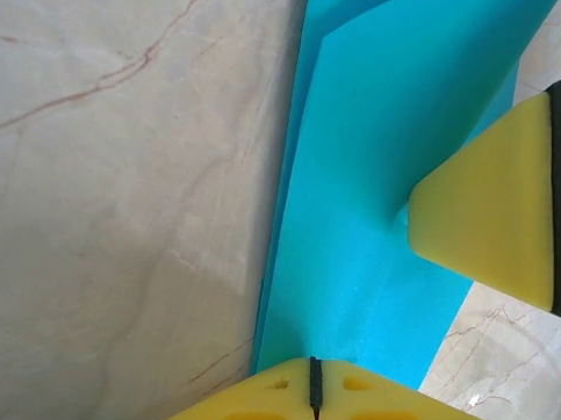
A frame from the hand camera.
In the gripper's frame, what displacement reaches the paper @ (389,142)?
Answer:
right by 1.6 cm / up by 4.3 cm / forward by 2.9 cm
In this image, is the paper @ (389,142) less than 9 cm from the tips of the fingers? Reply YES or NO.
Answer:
YES
